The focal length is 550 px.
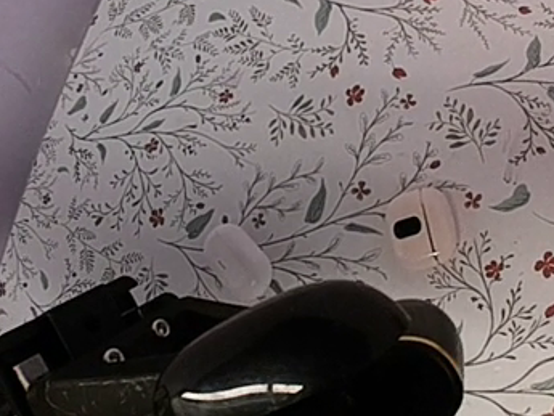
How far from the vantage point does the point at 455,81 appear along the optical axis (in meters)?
0.38

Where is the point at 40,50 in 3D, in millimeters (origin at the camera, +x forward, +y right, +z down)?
(668, -319, -207)

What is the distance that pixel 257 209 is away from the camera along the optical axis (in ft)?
1.44

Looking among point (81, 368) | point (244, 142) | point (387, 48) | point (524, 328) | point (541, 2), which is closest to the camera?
point (81, 368)

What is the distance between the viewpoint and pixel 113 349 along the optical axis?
15.7 cm

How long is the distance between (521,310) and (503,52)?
18.6cm

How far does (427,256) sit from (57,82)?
22.69 inches

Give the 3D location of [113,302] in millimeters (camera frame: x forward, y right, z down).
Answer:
(178, -55, 33)

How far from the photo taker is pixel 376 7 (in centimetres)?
43.3

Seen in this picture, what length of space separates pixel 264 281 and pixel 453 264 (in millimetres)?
139

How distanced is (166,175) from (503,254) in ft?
1.00

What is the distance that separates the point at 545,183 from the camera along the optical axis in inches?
12.97

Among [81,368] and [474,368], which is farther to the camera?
[474,368]

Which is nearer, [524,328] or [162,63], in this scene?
[524,328]

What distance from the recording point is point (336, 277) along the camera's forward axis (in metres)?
0.39

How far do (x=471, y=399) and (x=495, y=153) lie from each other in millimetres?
164

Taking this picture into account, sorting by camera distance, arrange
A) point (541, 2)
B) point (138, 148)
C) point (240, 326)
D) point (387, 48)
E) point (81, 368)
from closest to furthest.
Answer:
point (240, 326) → point (81, 368) → point (541, 2) → point (387, 48) → point (138, 148)

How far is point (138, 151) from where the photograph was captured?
0.53 meters

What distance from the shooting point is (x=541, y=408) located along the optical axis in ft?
0.96

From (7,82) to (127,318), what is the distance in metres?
0.58

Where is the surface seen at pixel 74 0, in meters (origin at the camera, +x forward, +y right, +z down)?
(0.695, -0.286, -0.287)

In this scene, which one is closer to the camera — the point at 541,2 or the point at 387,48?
the point at 541,2

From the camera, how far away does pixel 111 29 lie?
61.6cm
